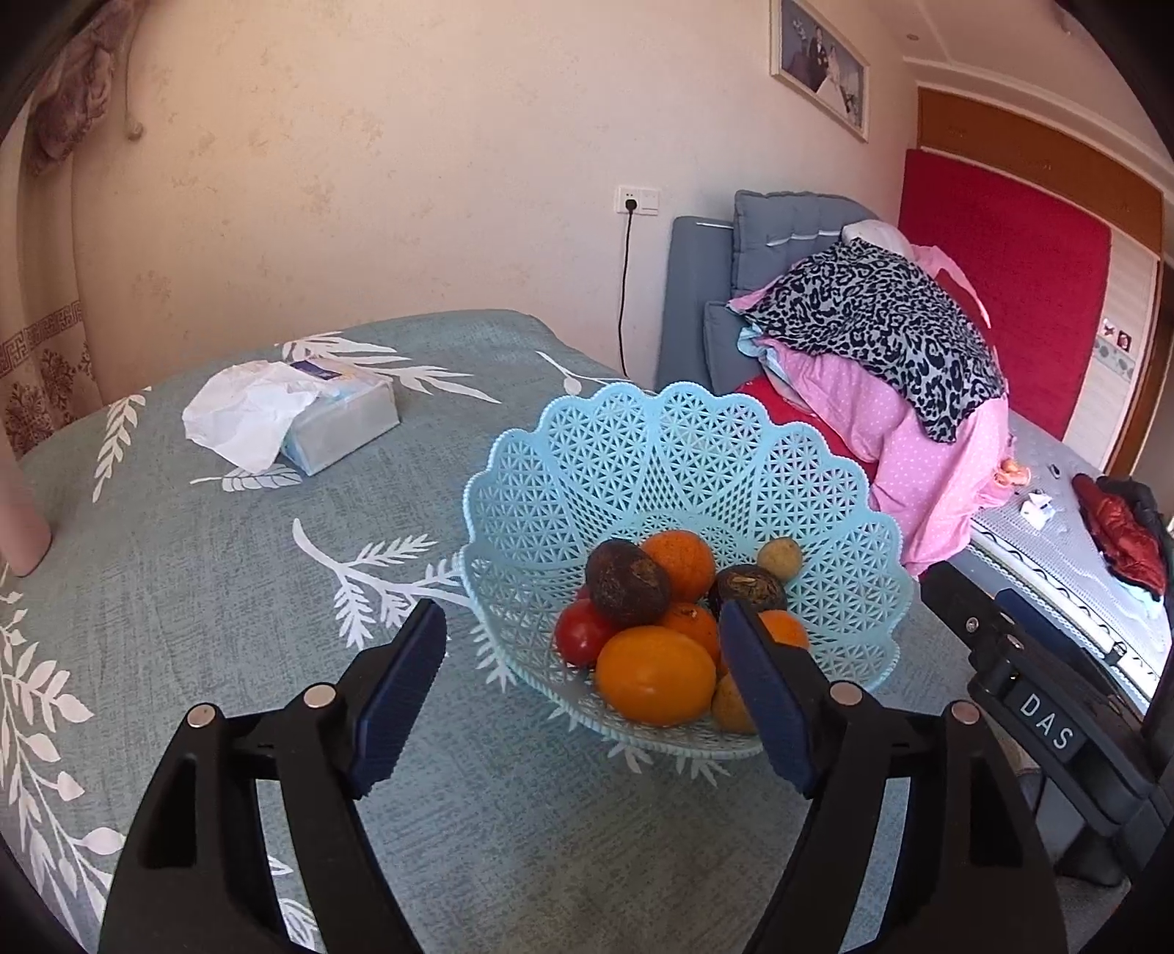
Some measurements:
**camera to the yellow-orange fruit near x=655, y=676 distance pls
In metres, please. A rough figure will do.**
The range from the camera to the yellow-orange fruit near x=655, y=676 is 0.14 m.

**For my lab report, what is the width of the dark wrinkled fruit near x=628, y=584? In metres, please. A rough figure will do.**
To fit around the dark wrinkled fruit near x=628, y=584, the fingers should spread 0.04 m.

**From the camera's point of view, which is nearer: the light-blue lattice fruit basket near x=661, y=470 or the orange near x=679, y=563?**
In the comparison between the light-blue lattice fruit basket near x=661, y=470 and the orange near x=679, y=563, the closer to the camera is the orange.

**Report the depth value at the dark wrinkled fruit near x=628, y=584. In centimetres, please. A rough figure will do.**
The dark wrinkled fruit near x=628, y=584 lies at roughly 17 cm from the camera.

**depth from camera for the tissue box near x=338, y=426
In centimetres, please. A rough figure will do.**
The tissue box near x=338, y=426 is at a depth of 29 cm.

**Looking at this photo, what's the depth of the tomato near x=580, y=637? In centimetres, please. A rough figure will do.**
From where the picture was taken, the tomato near x=580, y=637 is about 17 cm away.

